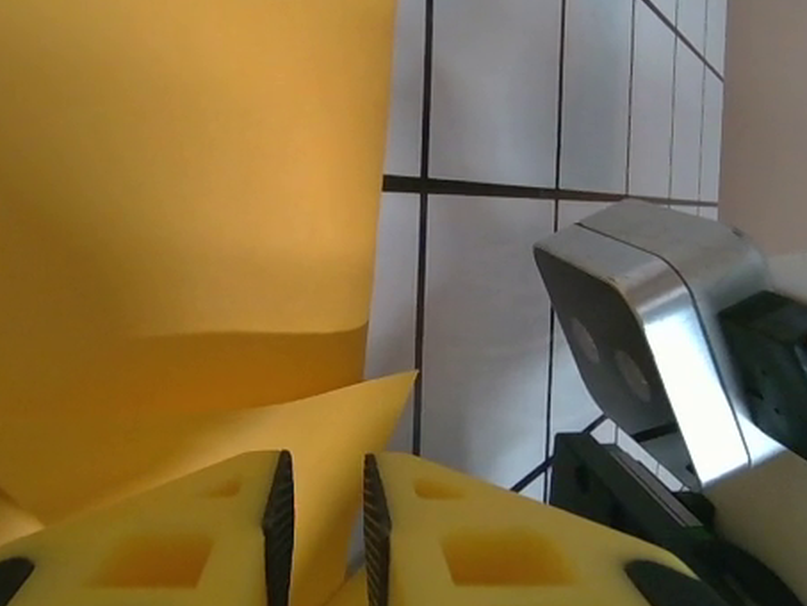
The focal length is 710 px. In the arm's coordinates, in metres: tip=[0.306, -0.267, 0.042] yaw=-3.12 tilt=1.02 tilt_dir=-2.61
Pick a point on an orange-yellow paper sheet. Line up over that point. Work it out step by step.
Orange-yellow paper sheet: pixel (154, 9)
Going straight down, the gripper lands at: (166, 438)
Error right in the picture ≈ -0.003 m
Error up in the picture ≈ 0.067 m
Picture right, in the arm's axes = (cos(yaw), sin(yaw)) = (cos(-3.12), sin(-3.12)) = (-1.000, -0.022)
Picture up, in the arm's axes = (-sin(yaw), cos(yaw)) = (0.022, -1.000)
Move = error right × picture right + error up × picture up = -0.003 × (-1.000, -0.022) + 0.067 × (0.022, -1.000) = (0.004, -0.067) m
Goal = tip + move = (0.306, -0.267) + (0.004, -0.067) = (0.310, -0.334) m
Length of the move = √(0.004² + (-0.067)²) = 0.067 m
Lined up before the move (within 0.02 m)? 0.067 ≥ 0.02, so no
